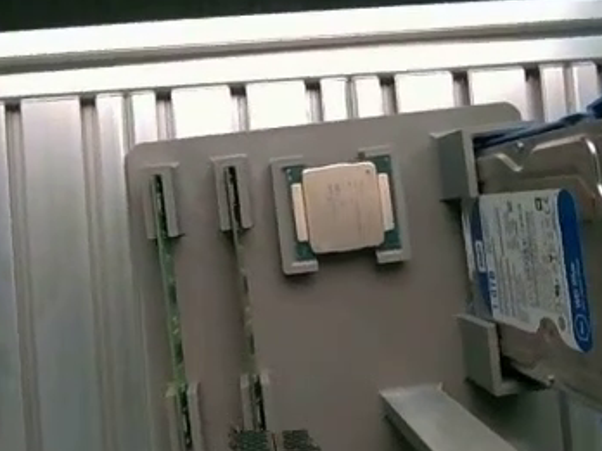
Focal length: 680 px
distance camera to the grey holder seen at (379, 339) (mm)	360
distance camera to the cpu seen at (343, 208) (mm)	343
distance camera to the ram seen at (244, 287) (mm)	346
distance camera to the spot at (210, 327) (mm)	349
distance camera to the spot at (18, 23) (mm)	1148
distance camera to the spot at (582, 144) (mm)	238
